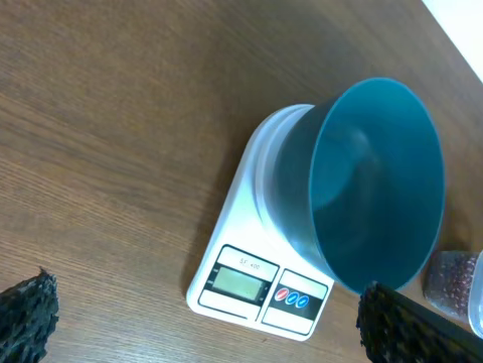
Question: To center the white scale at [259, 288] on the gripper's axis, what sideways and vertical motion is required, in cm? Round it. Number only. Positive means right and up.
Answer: (+4, -15)

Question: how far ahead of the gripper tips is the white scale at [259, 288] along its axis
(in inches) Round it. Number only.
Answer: 6

